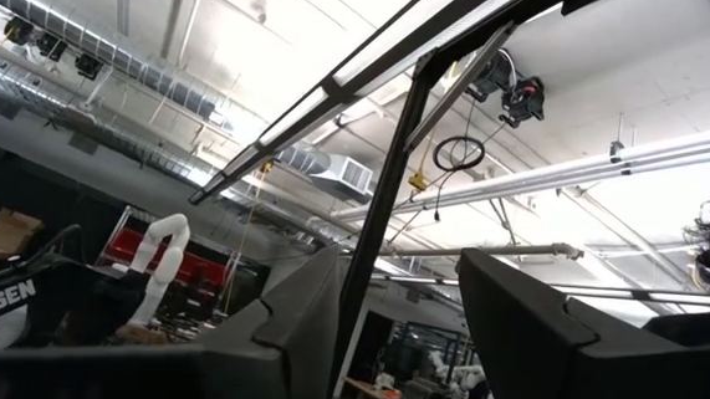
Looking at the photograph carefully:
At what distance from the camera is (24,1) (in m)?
3.274

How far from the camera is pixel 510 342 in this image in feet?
0.249

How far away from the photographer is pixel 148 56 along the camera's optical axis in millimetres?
3581

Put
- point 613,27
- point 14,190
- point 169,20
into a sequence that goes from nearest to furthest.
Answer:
point 613,27 < point 169,20 < point 14,190

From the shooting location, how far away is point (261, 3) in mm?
2818

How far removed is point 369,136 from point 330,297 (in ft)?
12.266

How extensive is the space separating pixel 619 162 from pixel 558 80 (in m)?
0.594

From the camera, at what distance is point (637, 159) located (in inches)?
85.43

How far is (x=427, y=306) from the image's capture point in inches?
221.50

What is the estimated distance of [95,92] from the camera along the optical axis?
417.4 centimetres

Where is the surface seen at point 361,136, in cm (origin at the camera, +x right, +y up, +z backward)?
(6.3, 60.1, -382.9)

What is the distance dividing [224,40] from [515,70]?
7.525ft

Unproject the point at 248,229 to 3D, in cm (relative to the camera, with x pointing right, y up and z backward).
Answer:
(-145.1, -40.8, -552.0)

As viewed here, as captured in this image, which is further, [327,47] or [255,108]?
[255,108]

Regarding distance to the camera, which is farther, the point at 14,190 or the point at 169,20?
the point at 14,190

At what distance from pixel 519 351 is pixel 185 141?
4999 millimetres

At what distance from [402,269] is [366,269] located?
5029mm

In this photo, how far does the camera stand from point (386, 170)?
83.1 cm

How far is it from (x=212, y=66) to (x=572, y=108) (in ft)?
9.876

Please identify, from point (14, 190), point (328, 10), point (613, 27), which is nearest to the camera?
point (613, 27)

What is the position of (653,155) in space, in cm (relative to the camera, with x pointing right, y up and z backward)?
(160.2, 23.3, -210.0)

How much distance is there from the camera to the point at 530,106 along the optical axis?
238.2cm

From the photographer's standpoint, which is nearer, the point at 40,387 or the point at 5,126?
the point at 40,387
